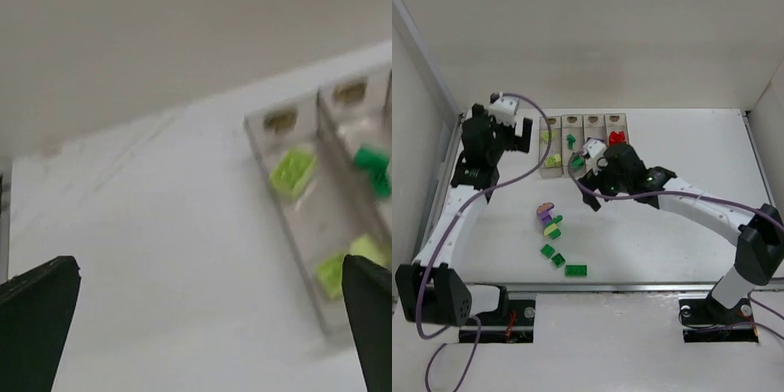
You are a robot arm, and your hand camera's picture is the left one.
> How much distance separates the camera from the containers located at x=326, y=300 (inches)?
Around 15.8 inches.
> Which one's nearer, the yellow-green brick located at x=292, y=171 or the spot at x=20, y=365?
The spot at x=20, y=365 is the nearer one.
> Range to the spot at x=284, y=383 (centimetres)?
About 37.7 centimetres.
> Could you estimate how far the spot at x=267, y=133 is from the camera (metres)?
I'd estimate 0.476 metres.
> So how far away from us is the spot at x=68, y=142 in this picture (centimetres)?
It's roughly 58.8 centimetres from the lens.
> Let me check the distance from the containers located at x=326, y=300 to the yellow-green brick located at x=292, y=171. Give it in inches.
approx 5.3 inches
